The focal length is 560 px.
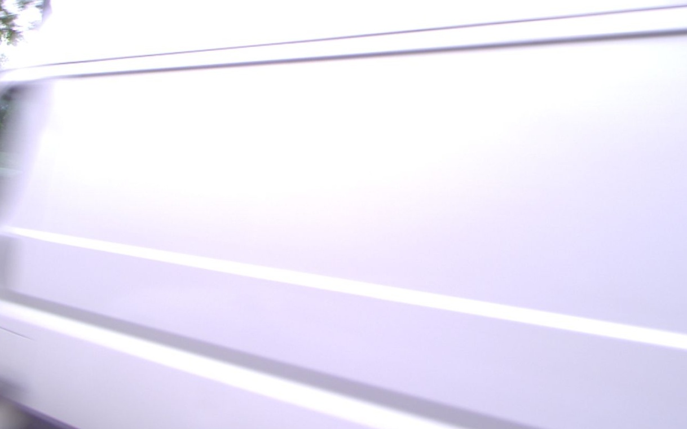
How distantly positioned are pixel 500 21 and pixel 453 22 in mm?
141

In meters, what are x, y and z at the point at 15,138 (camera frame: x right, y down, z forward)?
(-1.46, -0.32, 2.41)

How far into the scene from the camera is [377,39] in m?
1.71

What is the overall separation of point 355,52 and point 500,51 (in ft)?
1.45

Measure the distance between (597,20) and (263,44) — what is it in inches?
42.1

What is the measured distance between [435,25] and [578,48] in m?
0.37

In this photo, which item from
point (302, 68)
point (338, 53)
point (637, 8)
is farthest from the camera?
point (302, 68)

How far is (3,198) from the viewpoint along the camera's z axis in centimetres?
240

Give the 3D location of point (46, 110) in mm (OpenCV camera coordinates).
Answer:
(-1323, -443, 2424)

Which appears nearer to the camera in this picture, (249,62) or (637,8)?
(637,8)

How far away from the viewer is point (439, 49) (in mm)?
1634

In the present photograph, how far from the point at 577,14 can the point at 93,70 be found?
1.88m

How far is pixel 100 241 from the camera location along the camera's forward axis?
2.11 meters

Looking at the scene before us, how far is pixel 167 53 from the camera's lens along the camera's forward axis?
2127mm

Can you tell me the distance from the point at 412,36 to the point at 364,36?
19 cm

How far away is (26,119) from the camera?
2433 mm

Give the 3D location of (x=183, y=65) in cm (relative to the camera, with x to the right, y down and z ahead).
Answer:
(-60, -54, 207)

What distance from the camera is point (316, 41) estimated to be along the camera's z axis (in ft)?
5.87

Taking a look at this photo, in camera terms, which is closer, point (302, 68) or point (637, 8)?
point (637, 8)

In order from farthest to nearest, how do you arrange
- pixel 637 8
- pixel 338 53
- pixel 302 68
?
pixel 302 68, pixel 338 53, pixel 637 8

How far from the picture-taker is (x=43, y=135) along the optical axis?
7.81 feet

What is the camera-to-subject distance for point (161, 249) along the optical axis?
1.97 m
